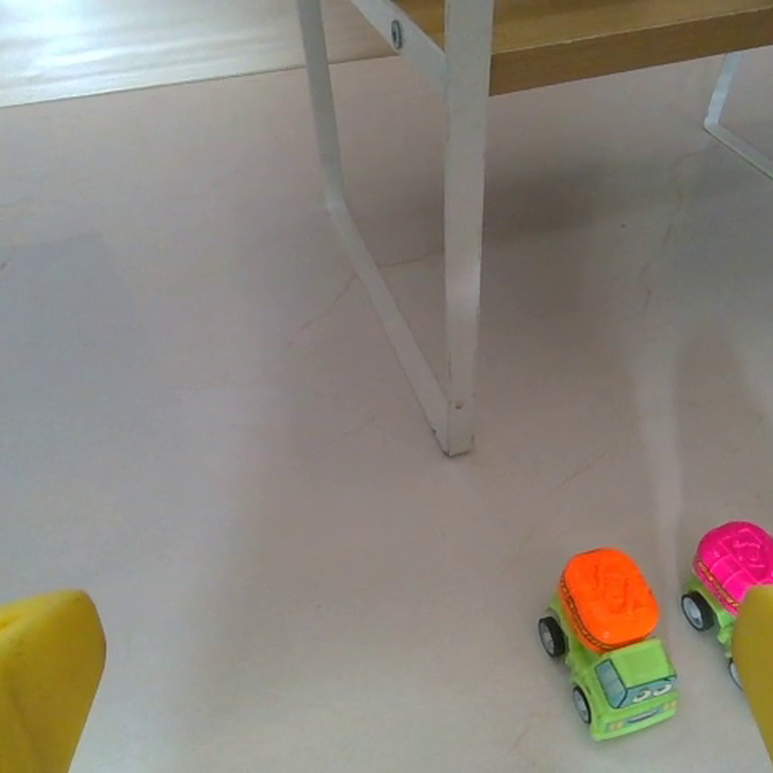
1. To line the magenta-topped car seen at (738, 556) up vertically with the orange-topped green car seen at (599, 624) in the picture, must the magenta-topped car seen at (738, 556) slide to the left?
yes
2. Which direction, right or left from the camera's perspective, does the orange-topped green car seen at (599, 624) travel if someone pushes it directly toward the magenta-topped car seen at (738, 556)?
right
